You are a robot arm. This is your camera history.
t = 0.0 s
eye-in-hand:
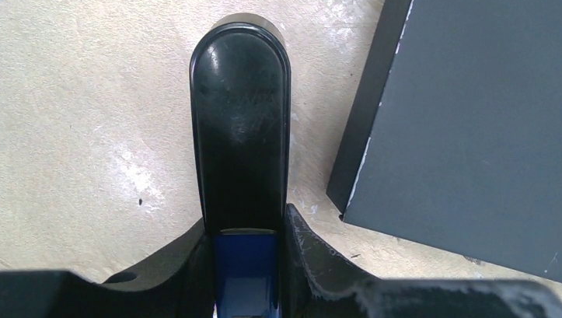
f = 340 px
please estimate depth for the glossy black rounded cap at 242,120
About 3.9 in.
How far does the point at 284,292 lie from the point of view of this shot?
About 4.8 in.
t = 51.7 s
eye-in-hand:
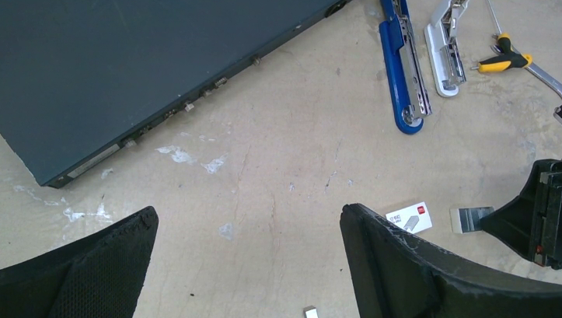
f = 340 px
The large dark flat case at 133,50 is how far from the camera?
About 12.2 in.
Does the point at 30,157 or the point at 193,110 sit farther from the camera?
The point at 193,110.
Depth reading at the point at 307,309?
About 13.8 in.
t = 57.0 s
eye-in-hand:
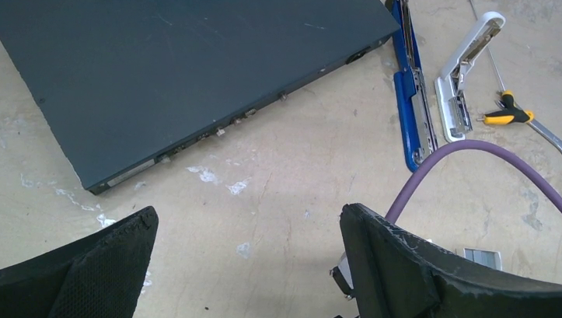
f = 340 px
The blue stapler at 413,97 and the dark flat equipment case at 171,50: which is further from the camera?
The blue stapler.
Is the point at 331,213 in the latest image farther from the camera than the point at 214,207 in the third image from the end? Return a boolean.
True
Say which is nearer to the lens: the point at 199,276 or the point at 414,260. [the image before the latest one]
The point at 414,260.
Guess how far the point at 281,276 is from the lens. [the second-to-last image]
About 13.8 in.
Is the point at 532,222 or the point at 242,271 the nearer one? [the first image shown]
The point at 242,271.
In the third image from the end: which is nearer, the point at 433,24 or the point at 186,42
The point at 433,24.
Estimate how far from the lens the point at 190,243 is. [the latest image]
About 13.9 in.
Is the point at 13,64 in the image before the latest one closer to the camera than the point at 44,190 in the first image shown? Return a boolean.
False
